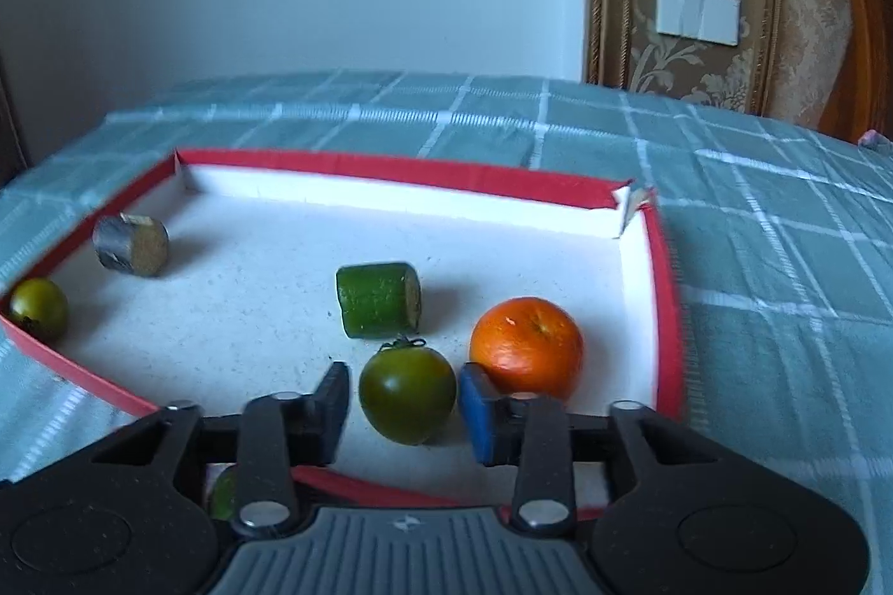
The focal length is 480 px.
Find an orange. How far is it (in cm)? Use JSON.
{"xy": [524, 342], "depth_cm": 16.1}
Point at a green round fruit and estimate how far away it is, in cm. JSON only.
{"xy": [408, 385], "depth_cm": 13.0}
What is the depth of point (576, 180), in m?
0.254
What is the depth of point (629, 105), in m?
0.465
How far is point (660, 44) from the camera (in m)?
0.663
